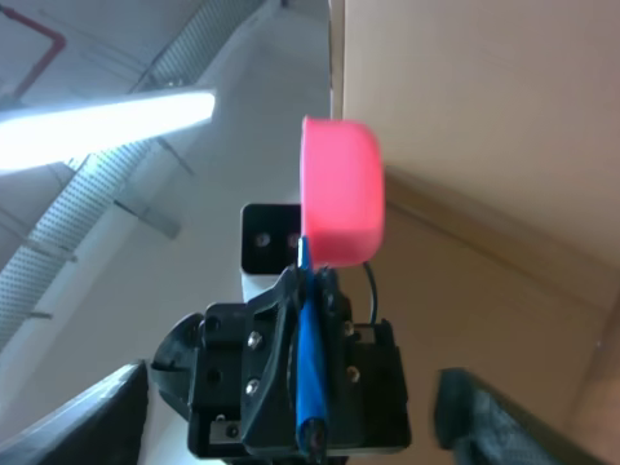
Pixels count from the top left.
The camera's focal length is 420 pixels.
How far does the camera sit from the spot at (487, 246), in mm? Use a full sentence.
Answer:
The estimated depth of the spot at (487, 246) from the camera is 1023 mm.
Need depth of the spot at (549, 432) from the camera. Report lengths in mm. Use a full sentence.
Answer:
In camera coordinates, the spot at (549, 432) has a depth of 66 mm.
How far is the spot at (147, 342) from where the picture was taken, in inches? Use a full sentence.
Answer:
The camera sees the spot at (147, 342) at a depth of 85.9 in.
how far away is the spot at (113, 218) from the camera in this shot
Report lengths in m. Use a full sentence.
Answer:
The distance between the lens and the spot at (113, 218) is 2.195 m.
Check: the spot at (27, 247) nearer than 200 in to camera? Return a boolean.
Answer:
True
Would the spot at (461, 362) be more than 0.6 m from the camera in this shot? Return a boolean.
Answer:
True
